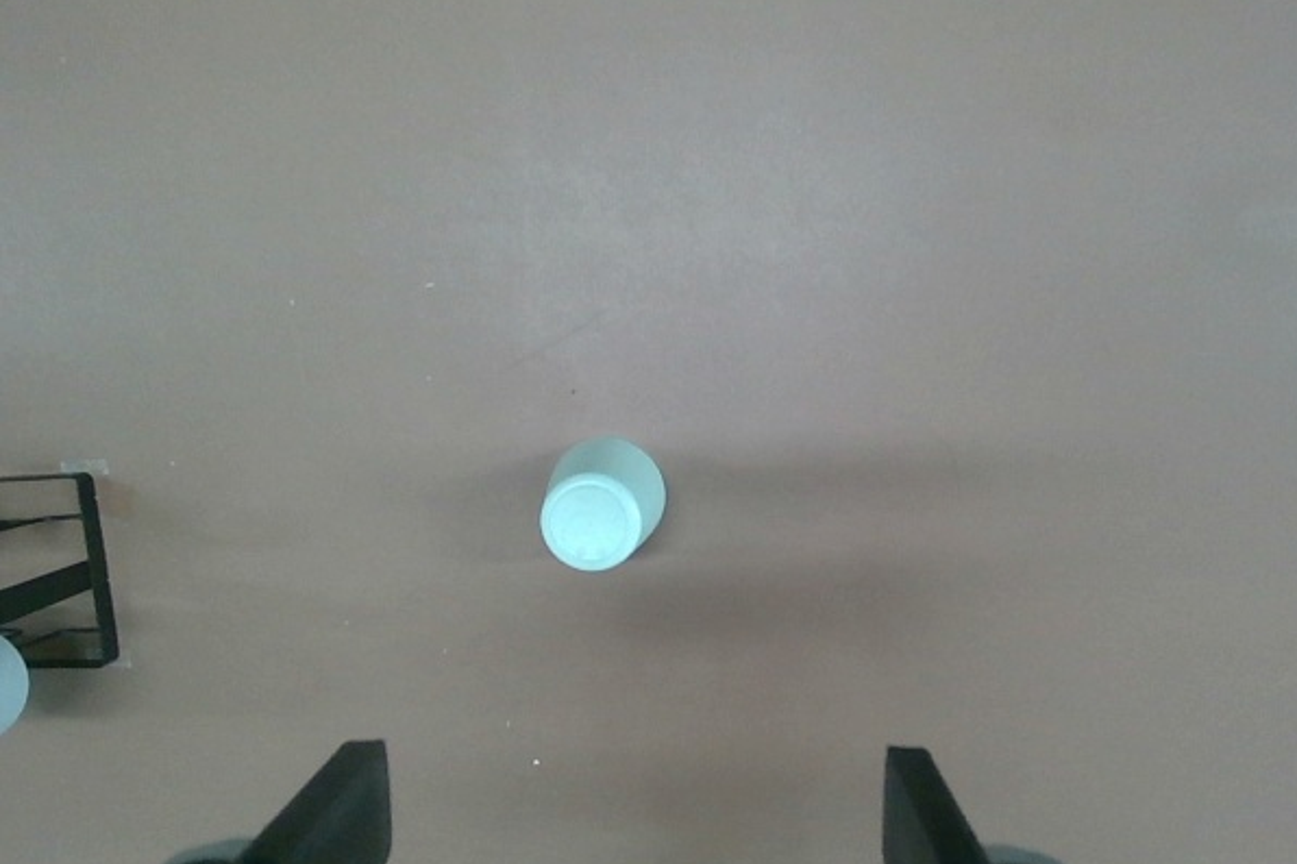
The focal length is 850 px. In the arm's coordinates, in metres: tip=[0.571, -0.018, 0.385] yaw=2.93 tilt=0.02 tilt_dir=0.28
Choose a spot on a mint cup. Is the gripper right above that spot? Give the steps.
Mint cup: pixel (606, 495)
Going straight down, the gripper lands at: (689, 477)
Offset right in the picture ≈ -0.045 m
Offset up in the picture ≈ 0.004 m
Picture right, in the arm's axes = (cos(yaw), sin(yaw)) = (cos(2.93), sin(2.93)) = (-0.978, 0.210)
Picture up, in the arm's axes = (-sin(yaw), cos(yaw)) = (-0.210, -0.978)
Move = offset right × picture right + offset up × picture up = -0.045 × (-0.978, 0.210) + 0.004 × (-0.210, -0.978) = (0.043, -0.013) m
Goal = tip + move = (0.571, -0.018) + (0.043, -0.013) = (0.614, -0.031) m
Length of the move = √(0.043² + (-0.013)²) = 0.045 m
Lined up (within 0.02 m)? 0.045 ≥ 0.02, so no
